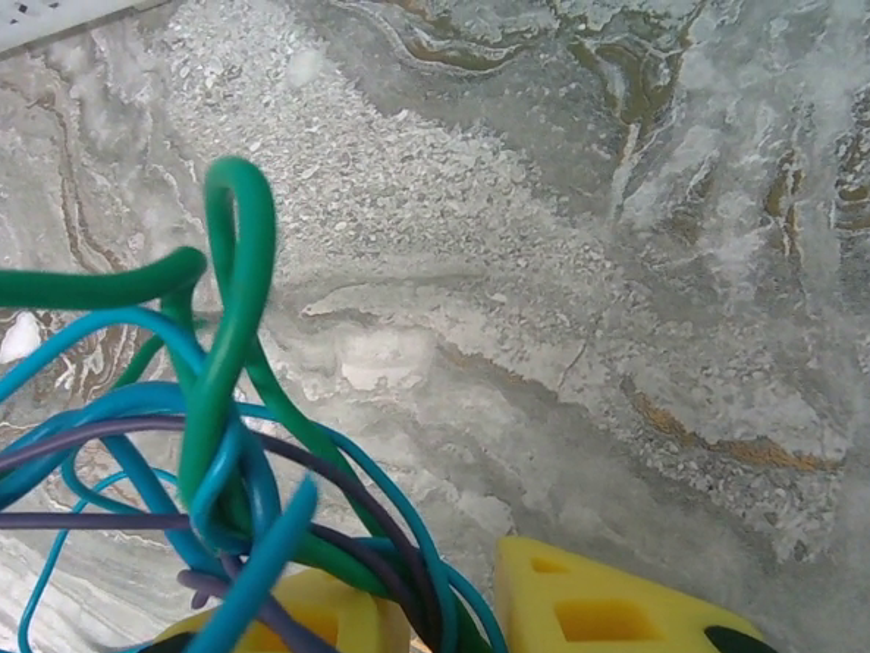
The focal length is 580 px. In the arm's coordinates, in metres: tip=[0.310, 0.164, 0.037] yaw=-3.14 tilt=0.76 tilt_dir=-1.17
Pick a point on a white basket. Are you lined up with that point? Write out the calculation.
White basket: at (0, 25)
Where the gripper would land if it went straight down: (499, 554)
Gap right in the picture ~ -0.161 m
Gap up in the picture ~ 0.168 m
Picture right, in the arm's axes = (cos(yaw), sin(yaw)) = (cos(-3.14), sin(-3.14)) = (-1.000, -0.002)
Picture up, in the arm's axes = (-sin(yaw), cos(yaw)) = (0.002, -1.000)
Move = gap right * picture right + gap up * picture up = -0.161 * (-1.000, -0.002) + 0.168 * (0.002, -1.000) = (0.161, -0.168) m
New position = tip + move = (0.310, 0.164) + (0.161, -0.168) = (0.471, -0.004) m
Distance to move = sqrt(0.161**2 + (-0.168)**2) = 0.233 m
Lined up (within 0.02 m)? 0.233 >= 0.02, so no
